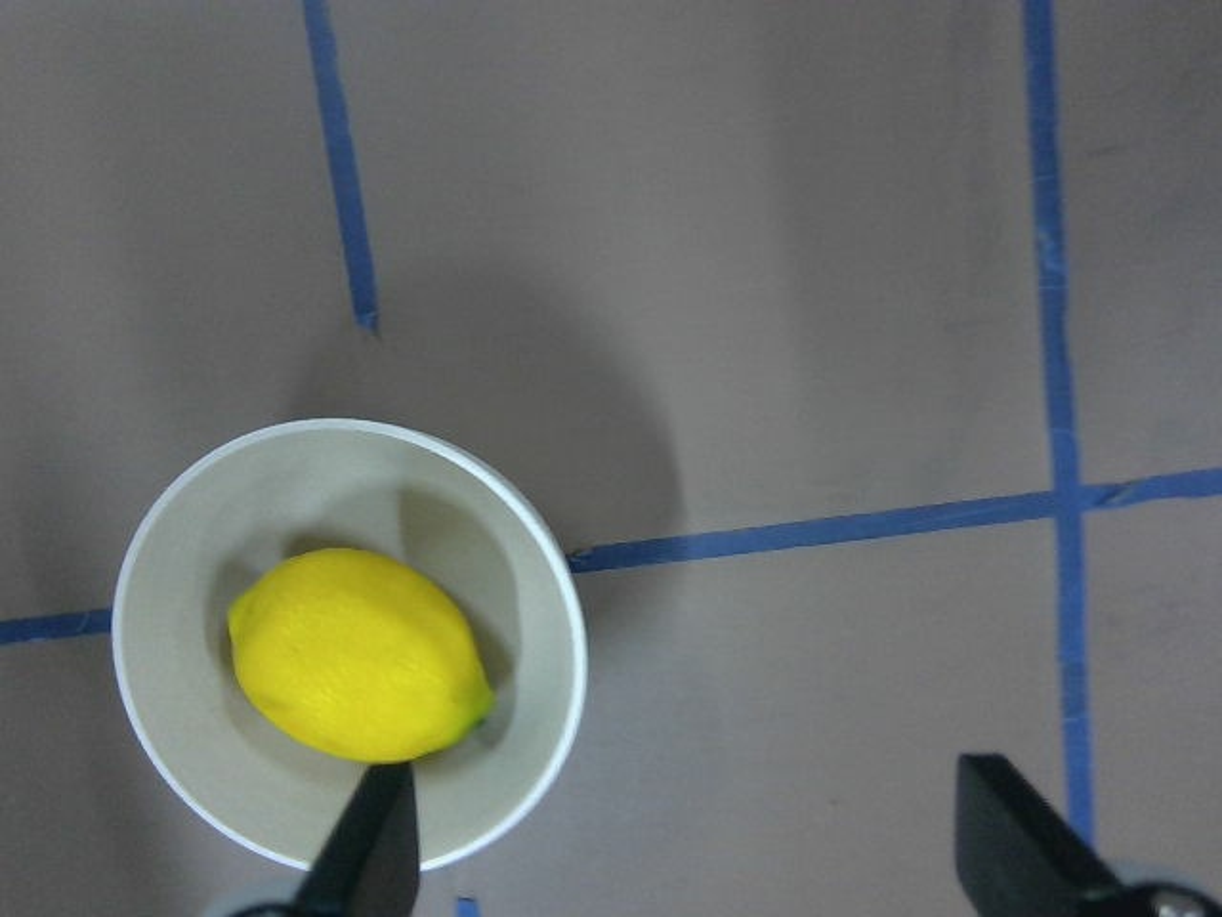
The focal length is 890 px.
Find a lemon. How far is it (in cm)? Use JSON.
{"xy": [354, 654], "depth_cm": 28.6}
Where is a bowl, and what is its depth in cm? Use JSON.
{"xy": [281, 491], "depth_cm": 31.7}
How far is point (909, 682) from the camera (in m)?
0.34
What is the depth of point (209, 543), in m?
0.30
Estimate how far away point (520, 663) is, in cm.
33.6
